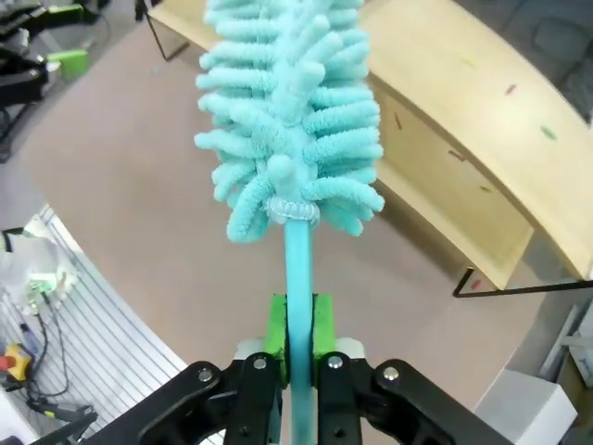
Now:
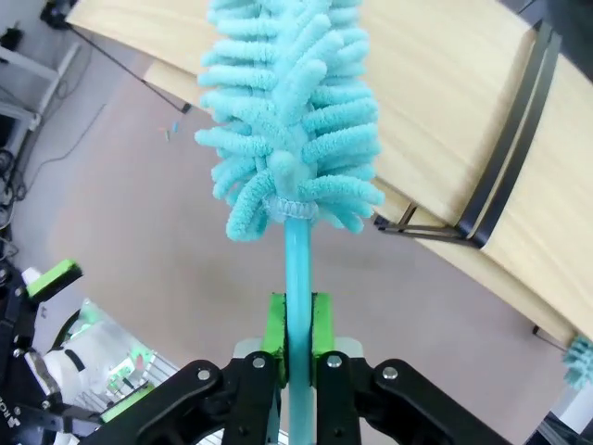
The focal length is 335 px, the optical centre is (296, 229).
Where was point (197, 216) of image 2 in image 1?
[153, 131]
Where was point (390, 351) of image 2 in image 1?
hidden
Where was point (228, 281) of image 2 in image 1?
[162, 186]
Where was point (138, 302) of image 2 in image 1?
[81, 198]
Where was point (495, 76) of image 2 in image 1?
out of view
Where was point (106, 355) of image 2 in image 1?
[35, 259]
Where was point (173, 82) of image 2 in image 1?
[168, 16]
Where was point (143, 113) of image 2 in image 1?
[137, 56]
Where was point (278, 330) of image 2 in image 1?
on the gripper
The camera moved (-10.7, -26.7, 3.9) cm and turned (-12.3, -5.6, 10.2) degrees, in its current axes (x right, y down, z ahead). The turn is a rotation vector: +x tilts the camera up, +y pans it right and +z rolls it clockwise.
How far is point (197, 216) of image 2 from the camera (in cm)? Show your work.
Same point in image 1: (153, 131)
Lens distortion: too large to triangulate
Depth by eye ≈ 57.9 cm
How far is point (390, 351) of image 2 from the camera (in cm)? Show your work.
Same point in image 1: hidden, so can't triangulate
Depth by eye ≈ 55.7 cm
